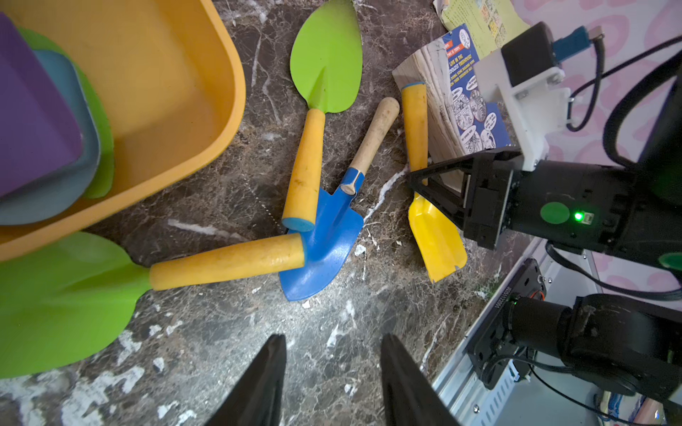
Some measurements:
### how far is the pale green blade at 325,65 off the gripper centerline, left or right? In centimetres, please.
Estimate: 0.7 cm left.

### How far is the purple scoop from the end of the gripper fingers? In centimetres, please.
roughly 16.8 cm

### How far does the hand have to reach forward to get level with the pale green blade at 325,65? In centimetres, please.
About 19.8 cm.

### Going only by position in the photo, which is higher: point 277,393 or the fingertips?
In the photo, the fingertips appear higher than point 277,393.

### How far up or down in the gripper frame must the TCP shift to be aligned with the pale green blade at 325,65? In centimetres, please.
Move 10.2 cm up.

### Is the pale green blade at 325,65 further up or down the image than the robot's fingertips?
In the image, the pale green blade at 325,65 appears further up.

